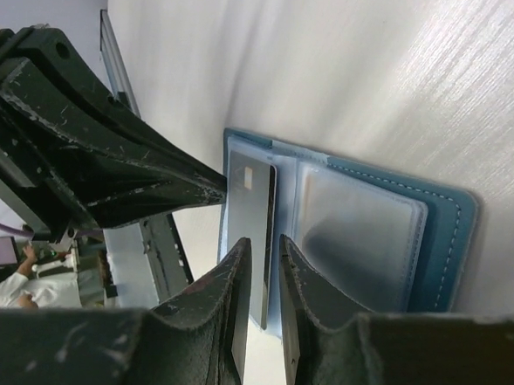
### how much to nudge the hand left or right for the dark grey VIP card at column 251, row 177
0.8 cm to the left.

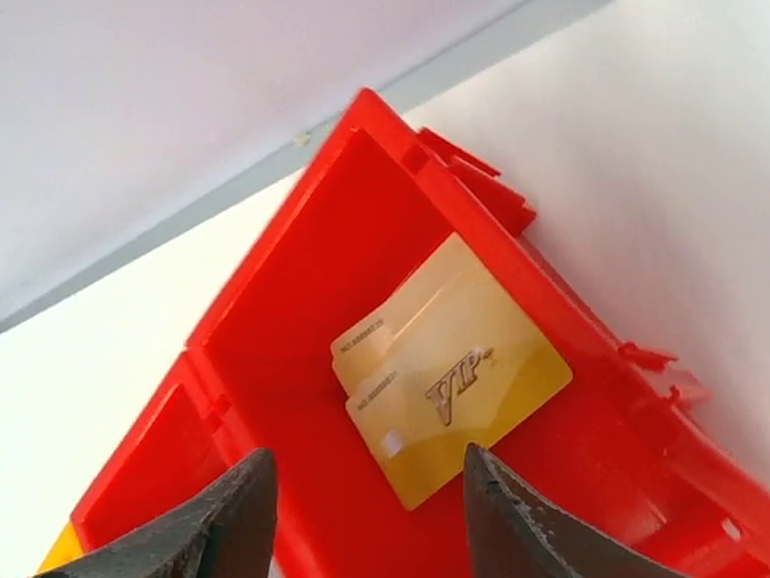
### how much to nudge the hand left or right for the tan-yellow credit card at column 470, row 370
A) 3.5 cm to the left
B) 3.5 cm to the right
B

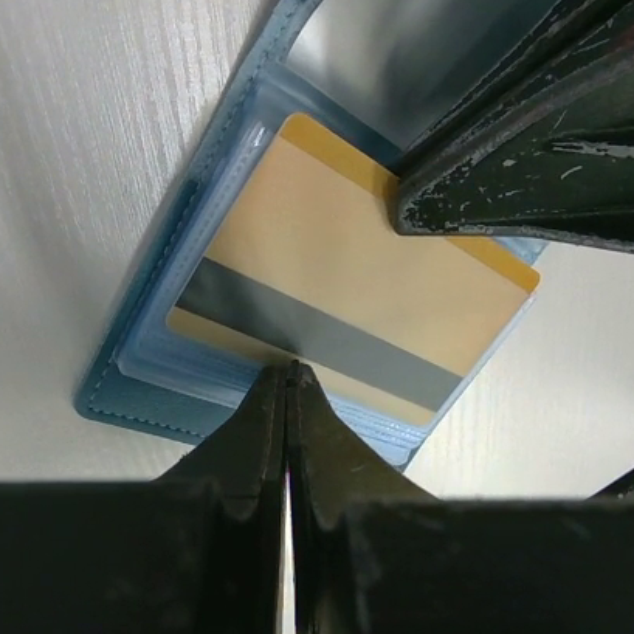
### how much to nudge the hand left or right for the card holder at column 329, row 56
0.8 cm to the right.

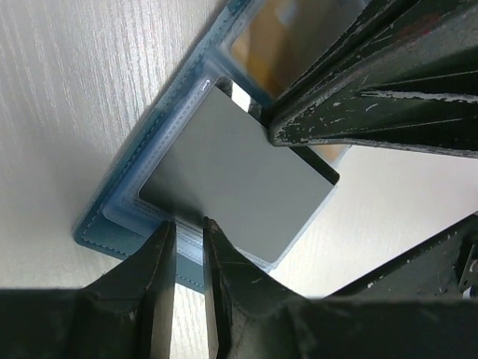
### how much to nudge the hand left or right for the grey-white card at column 221, row 172
1.3 cm to the right.

